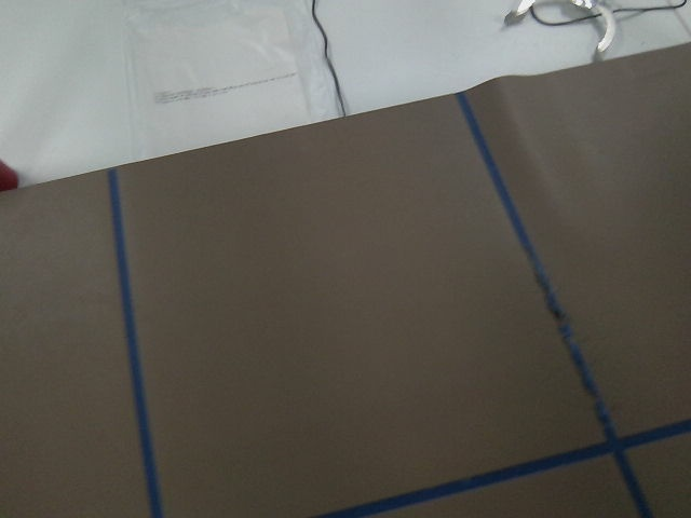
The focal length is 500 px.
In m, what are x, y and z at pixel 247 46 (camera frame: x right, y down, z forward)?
(-0.120, -0.263, 0.613)

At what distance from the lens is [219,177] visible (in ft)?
1.605

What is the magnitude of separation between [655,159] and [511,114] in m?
0.142

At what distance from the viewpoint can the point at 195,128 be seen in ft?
1.879

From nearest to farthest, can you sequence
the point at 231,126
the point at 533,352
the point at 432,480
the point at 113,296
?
the point at 432,480
the point at 533,352
the point at 113,296
the point at 231,126

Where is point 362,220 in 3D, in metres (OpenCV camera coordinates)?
(0.015, -0.038, 0.467)

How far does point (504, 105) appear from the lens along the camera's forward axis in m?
0.509

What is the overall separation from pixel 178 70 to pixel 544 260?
1.532ft

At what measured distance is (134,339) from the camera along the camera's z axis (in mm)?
438

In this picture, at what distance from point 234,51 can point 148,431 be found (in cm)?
44.4

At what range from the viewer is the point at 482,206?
46.8cm

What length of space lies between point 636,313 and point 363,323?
0.233 meters

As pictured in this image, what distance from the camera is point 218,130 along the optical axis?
1.875 feet

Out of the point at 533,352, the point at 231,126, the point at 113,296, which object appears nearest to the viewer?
the point at 533,352

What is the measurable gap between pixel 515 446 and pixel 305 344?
0.616 ft

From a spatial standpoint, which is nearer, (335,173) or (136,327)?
(136,327)

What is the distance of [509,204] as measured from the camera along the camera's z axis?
0.468m

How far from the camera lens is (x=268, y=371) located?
0.424 metres

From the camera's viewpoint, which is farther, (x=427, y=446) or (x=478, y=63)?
(x=478, y=63)

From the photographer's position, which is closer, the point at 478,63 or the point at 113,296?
the point at 113,296

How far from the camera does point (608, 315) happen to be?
0.428 m

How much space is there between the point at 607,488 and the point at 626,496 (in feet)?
0.049

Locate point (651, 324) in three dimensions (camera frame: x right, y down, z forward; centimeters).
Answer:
(25.9, 5.3, 42.4)
